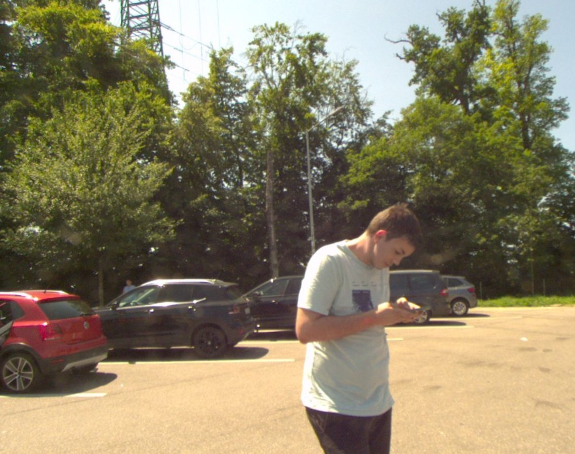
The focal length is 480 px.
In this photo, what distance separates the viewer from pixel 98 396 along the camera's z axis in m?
7.08

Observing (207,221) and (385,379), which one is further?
(207,221)

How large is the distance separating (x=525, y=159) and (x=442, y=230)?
8.24m

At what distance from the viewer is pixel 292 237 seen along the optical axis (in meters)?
28.1

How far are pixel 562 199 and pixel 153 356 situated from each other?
3599 centimetres

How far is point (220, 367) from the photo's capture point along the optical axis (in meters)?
9.23

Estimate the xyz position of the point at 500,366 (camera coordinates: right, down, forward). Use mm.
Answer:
(3814, 2472, 8127)

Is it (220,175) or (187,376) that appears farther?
(220,175)

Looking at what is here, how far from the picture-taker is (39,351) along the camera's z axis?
6.78 meters

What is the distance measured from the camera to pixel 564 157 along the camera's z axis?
39.5 meters

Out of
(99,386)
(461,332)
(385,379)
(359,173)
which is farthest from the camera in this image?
(359,173)

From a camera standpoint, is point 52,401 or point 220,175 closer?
point 52,401

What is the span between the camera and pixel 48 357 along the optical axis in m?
6.88

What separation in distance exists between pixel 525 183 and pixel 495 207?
4.28 meters

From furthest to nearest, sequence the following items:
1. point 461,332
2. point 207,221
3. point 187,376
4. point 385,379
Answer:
point 207,221, point 461,332, point 187,376, point 385,379

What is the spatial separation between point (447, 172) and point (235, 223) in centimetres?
1394

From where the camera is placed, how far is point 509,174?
2767 centimetres

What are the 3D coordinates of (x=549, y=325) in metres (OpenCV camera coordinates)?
(8.02, 3.00, 14.00)

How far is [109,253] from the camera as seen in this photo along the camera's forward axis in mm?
16136

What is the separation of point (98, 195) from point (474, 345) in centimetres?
1234

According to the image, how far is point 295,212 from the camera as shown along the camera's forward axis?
96.6ft

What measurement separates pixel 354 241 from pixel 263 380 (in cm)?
2188

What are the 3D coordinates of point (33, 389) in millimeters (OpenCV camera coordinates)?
(-4113, 2669, 7776)
